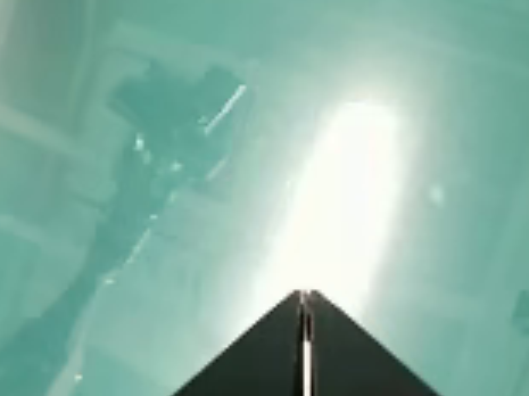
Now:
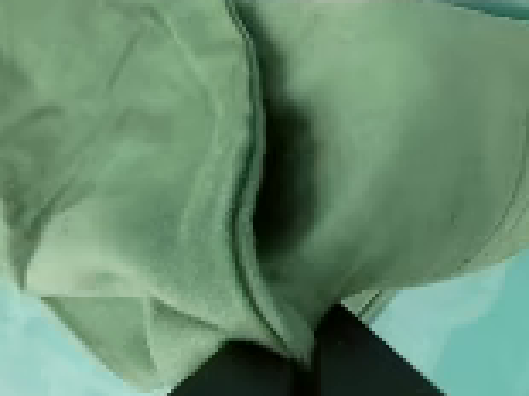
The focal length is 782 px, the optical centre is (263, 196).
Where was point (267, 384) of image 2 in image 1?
on the gripper
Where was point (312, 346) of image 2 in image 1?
on the gripper
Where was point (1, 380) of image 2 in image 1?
out of view
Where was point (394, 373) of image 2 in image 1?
on the gripper
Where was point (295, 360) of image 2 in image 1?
on the gripper
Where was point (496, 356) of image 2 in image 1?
out of view
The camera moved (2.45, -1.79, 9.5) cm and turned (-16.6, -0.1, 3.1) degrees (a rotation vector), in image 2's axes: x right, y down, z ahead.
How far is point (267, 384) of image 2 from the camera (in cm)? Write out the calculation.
Same point in image 1: it moves with the camera, so can't triangulate
Estimated depth ≈ 12.1 cm
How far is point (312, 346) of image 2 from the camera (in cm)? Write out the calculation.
Same point in image 1: it moves with the camera, so can't triangulate
Estimated depth ≈ 14.6 cm
